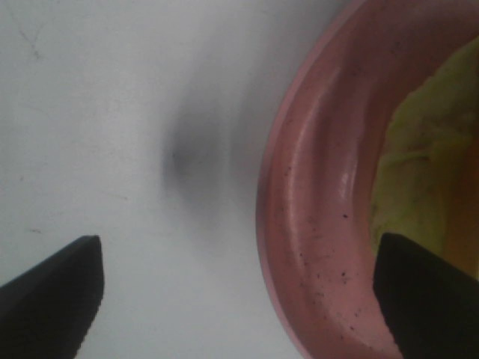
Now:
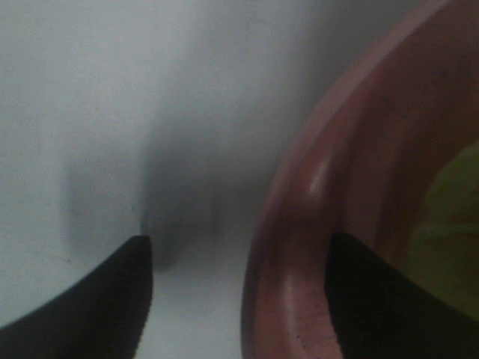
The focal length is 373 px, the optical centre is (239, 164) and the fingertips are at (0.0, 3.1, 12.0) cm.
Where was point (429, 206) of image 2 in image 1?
[389, 139]
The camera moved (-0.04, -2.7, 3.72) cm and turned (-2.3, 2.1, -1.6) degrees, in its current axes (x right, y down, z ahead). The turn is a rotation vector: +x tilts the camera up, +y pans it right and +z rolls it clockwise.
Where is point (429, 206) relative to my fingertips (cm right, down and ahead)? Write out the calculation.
Match in image 1: (389, 139)
Lens distortion: small
Corrected for the turn = (389, 139) rotated by (2.3, -2.1, 1.6) degrees = (375, 128)
Disparity in y = 128 - 206 = -78 px
Pixels from centre = 128 - 164 = -36 px
Depth = (focal length · move down - pixels from centre · move ahead) / disparity = (373 · (-2.7) - (-36) · 3.72) / (-78) = (-1007.1 - (-133.92)) / (-78) = -873.18 / (-78) = 11.2 cm
Right of the camera = (x - centre x) · depth / focal length = (429 - 239) · 11.2 / 373 = 5.7 cm
Down from the camera = (y - centre y) · depth / focal length = (206 - 164) · 11.2 / 373 = 1.3 cm
Offset = (right, down, depth) - fingertips = (5.7, 1.3, 11.2) - (0.0, 3.1, 12.0) = (5.7, -1.8, -0.8) cm
Between the fingers? no
